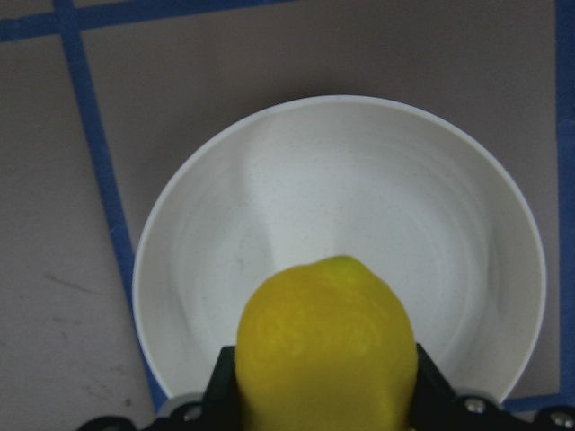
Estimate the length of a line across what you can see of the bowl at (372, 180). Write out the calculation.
True span ≈ 18.7 cm
Edges: (139, 244), (541, 249)
Span in pixels = √((541 − 139)² + (249 − 244)²) = 402 px
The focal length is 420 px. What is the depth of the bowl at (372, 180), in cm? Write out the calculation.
Distance = focal length × true span ÷ span in pixels = 420 × 18.7 ÷ 402 = 19.5 cm
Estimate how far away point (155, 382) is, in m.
0.242
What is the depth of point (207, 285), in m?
0.221
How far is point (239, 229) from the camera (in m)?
0.216
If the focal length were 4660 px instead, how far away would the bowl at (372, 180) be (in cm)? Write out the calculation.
Distance = focal length × true span ÷ span in pixels = 4660 × 18.7 ÷ 402 = 216.8 cm
